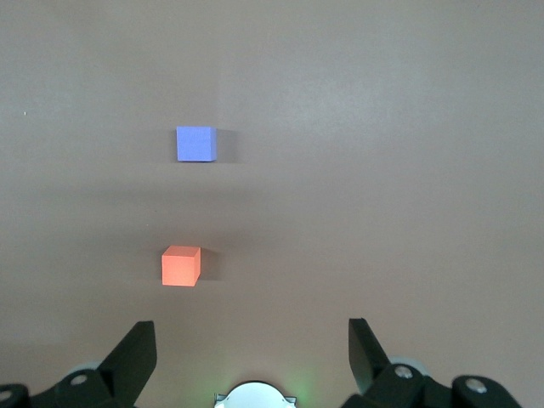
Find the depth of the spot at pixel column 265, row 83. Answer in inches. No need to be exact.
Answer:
24 inches
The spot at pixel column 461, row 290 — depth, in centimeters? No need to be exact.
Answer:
69 centimeters
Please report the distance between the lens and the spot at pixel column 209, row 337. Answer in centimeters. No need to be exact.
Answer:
72 centimeters
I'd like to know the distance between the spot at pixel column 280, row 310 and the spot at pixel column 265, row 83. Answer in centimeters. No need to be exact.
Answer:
46 centimeters
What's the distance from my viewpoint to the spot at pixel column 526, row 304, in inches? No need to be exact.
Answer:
28 inches
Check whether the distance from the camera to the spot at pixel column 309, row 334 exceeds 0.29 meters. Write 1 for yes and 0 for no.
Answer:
1
